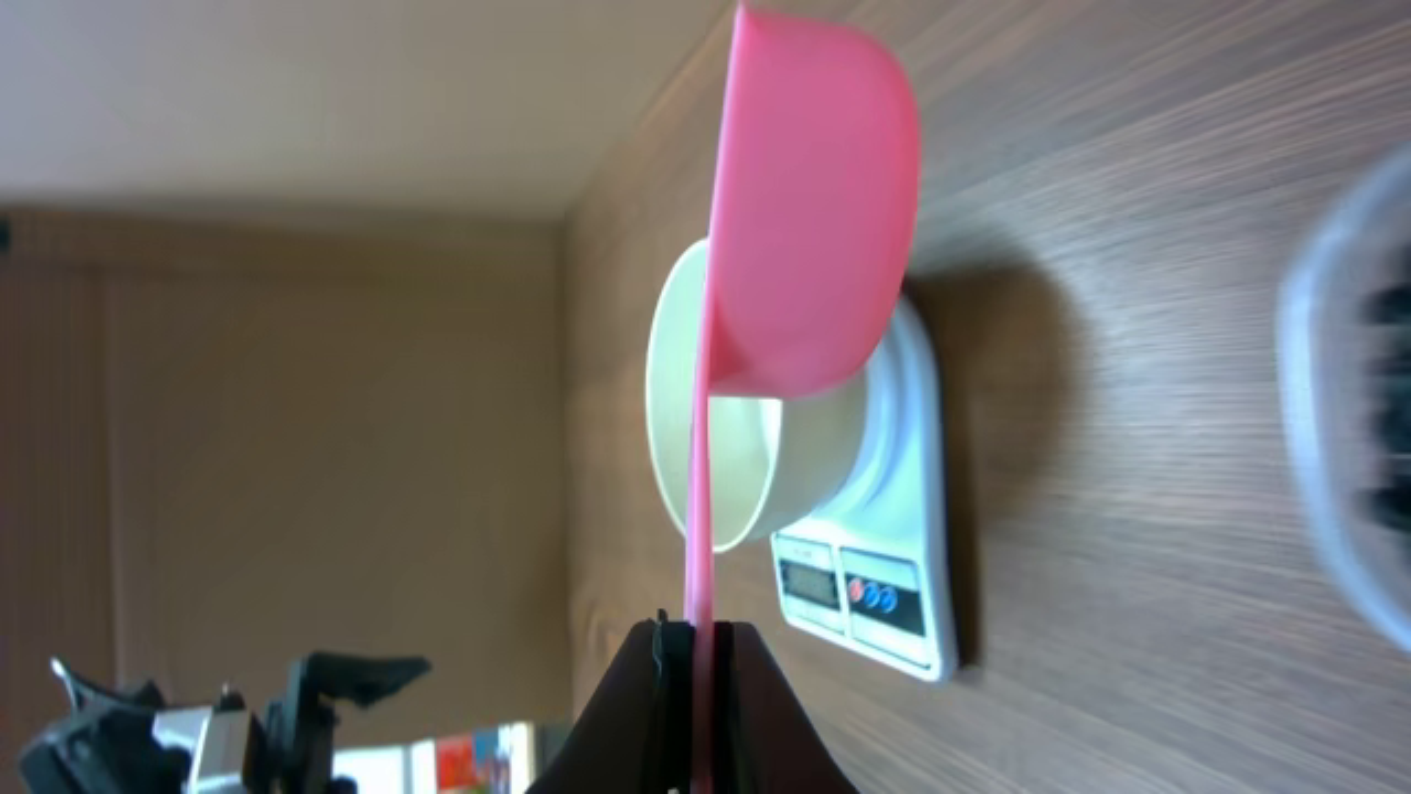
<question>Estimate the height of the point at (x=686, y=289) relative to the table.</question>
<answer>94 mm</answer>
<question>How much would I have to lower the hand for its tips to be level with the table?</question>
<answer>225 mm</answer>
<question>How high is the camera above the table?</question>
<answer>263 mm</answer>
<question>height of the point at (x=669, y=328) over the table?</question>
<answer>96 mm</answer>
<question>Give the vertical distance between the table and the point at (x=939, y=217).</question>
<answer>0 mm</answer>
